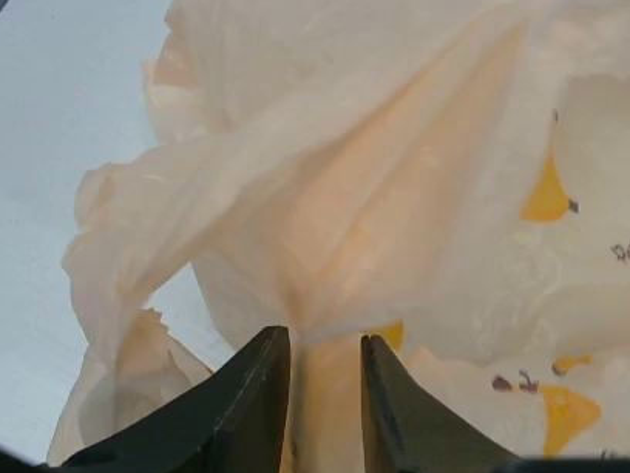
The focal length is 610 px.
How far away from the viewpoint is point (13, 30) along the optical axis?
0.32 meters

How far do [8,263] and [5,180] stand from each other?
0.138 feet

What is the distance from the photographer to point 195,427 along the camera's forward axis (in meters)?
0.09

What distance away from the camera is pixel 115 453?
0.244ft

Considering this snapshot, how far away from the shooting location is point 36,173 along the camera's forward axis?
12.31 inches

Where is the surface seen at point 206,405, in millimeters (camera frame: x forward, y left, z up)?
(94, 17, -26)

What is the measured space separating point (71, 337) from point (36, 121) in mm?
111

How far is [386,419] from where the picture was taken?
8.9 centimetres

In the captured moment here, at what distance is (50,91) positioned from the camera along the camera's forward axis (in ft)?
1.04

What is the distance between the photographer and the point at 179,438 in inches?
3.20

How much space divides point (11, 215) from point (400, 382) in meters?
0.27

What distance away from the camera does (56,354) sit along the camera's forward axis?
303mm

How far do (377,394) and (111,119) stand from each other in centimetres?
25.9

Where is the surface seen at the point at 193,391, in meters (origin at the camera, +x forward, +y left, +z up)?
(0.101, 0.020, -0.026)

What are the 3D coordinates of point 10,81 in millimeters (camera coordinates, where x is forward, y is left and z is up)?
(318, 154, 78)

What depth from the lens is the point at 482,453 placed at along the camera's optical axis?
2.93 inches

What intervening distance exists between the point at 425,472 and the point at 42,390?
0.28 metres
